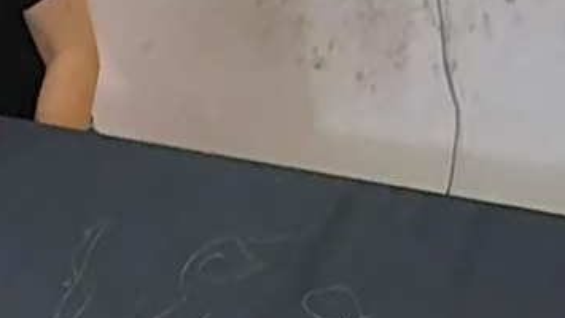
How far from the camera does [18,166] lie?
2.581 feet

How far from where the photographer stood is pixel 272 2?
1549 millimetres

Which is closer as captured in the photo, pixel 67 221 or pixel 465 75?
pixel 67 221

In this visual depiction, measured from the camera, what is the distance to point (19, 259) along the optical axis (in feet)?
2.079

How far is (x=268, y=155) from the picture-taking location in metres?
1.694

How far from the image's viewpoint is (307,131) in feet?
5.248

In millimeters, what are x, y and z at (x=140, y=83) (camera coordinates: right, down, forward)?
(-280, -149, 1848)

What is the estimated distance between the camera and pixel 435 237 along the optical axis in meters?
0.640

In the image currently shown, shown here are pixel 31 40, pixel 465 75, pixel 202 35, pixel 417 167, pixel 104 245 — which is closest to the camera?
pixel 104 245

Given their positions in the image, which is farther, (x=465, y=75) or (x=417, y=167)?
(x=417, y=167)

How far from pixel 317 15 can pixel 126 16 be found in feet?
1.545

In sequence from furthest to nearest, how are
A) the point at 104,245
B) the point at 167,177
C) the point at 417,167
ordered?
the point at 417,167 > the point at 167,177 > the point at 104,245

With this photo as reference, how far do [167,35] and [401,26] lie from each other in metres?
0.551

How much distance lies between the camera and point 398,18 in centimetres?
137.5

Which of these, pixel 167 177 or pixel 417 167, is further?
pixel 417 167

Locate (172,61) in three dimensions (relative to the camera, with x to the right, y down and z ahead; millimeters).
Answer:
(-209, -186, 1780)

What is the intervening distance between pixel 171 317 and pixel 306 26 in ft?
3.351

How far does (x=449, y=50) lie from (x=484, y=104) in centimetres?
9.0

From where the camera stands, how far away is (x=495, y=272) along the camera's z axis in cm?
62.0

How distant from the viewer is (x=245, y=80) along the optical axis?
1.672 meters

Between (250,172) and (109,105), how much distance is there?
122.9cm

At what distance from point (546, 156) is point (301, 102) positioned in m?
0.434

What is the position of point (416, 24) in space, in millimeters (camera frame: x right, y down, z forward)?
(192, -193, 1349)
